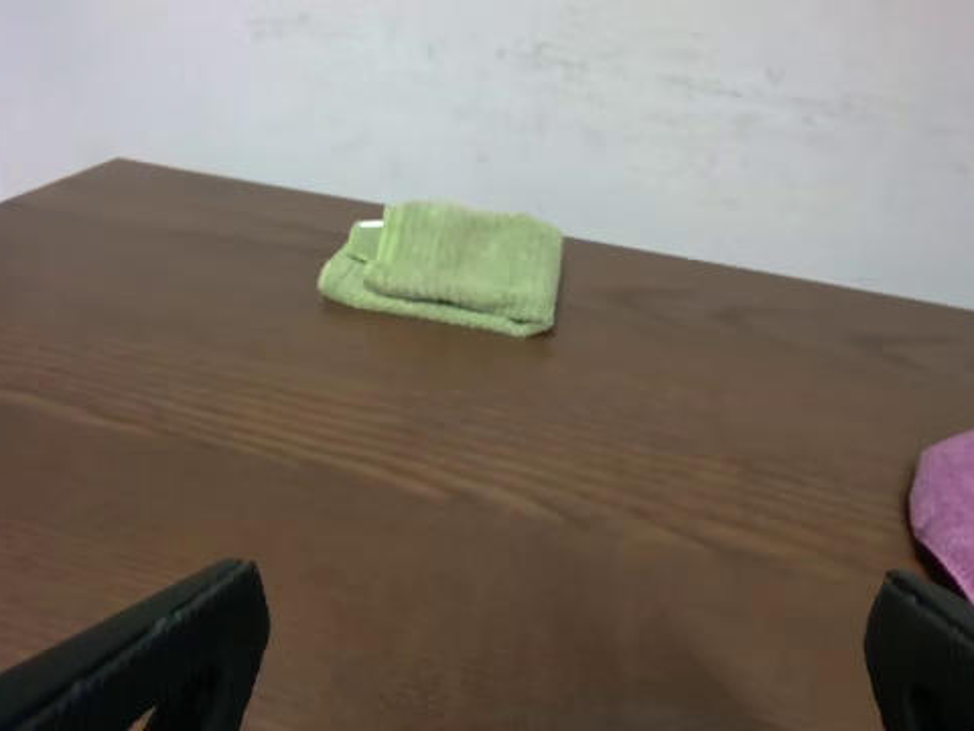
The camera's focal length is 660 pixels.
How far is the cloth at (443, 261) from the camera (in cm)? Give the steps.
True size ≈ 15.9 cm
Endpoints: (346, 244), (556, 282)
Apparent size = √((556 - 346)² + (282 - 244)²) = 213 px
Depth = focal length × true size / apparent size = 660 × 15.9 / 213 = 49.3 cm
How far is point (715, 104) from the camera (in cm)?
56.1
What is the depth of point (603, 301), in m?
0.525
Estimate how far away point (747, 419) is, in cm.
41.6
